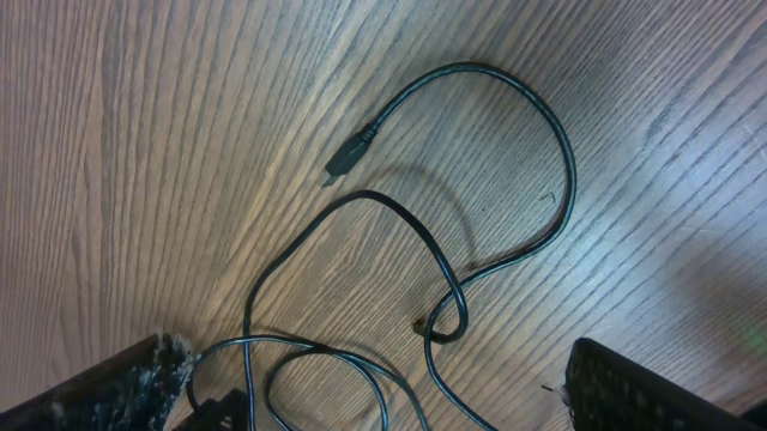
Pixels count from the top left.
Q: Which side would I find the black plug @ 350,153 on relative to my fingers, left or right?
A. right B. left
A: B
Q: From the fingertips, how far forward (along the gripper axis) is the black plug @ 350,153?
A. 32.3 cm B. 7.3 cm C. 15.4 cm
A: C
